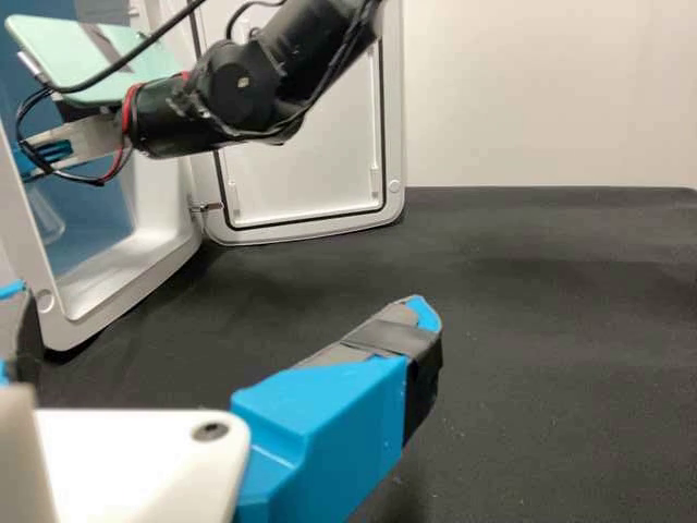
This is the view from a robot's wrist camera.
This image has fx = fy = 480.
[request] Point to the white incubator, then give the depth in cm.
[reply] <97, 294>, 47 cm
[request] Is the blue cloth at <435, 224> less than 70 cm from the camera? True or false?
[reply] I can't see the blue cloth here.
